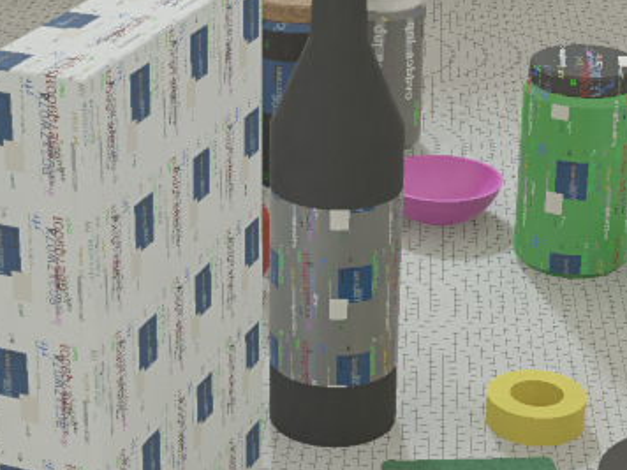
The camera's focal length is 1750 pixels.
1. What's the 3D distance the spot at pixel (x=140, y=34) to the spot at pixel (x=566, y=2), in cm?
Approximately 116.0 centimetres.
2. what's the real distance the spot at pixel (x=397, y=294) to the spot at pixel (x=286, y=308)
In cm, please.
Approximately 6.5 centimetres.
3. Are the camera and the spot at pixel (x=286, y=308) separated by more than 57 centimetres? Return a boolean.
True
